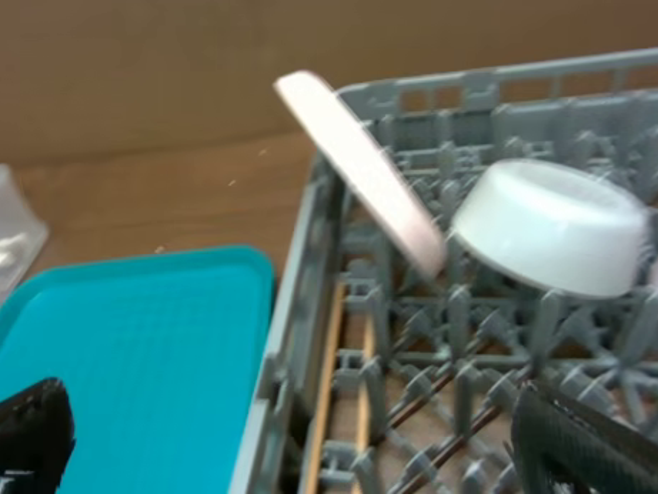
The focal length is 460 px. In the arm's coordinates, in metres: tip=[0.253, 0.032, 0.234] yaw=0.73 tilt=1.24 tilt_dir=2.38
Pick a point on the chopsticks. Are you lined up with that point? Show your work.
Chopsticks: pixel (324, 391)
Spot straight below the gripper: below the image
Error right in the image ≈ -0.023 m
Error up in the image ≈ 0.116 m
Image right, in the arm's axes = (cos(yaw), sin(yaw)) = (cos(0.73), sin(0.73)) = (0.745, 0.667)
Image up, in the arm's axes = (-sin(yaw), cos(yaw)) = (-0.667, 0.745)
Move = error right × image right + error up × image up = -0.023 × (0.745, 0.667) + 0.116 × (-0.667, 0.745) = (-0.095, 0.071) m
New position = tip + move = (0.253, 0.032) + (-0.095, 0.071) = (0.158, 0.103) m
Length of the move = √((-0.095)² + 0.071²) = 0.119 m
Lined up (within 0.02 m)? 0.119 ≥ 0.02, so no
